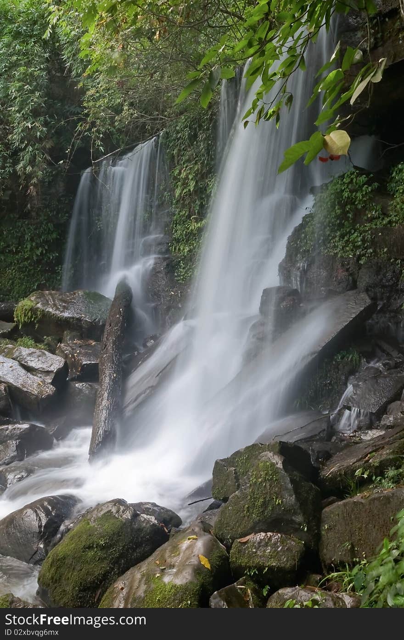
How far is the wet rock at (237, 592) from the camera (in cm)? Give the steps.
Edge pixels: (209, 600), (265, 600)
Actual span ≈ 36.9 cm
Span in the image = 265 − 209 = 56 px
Focal length ≈ 490 px
Distance from the camera = focal length × actual span / span in the image = 490 × 36.9 / 56 = 322.9 cm
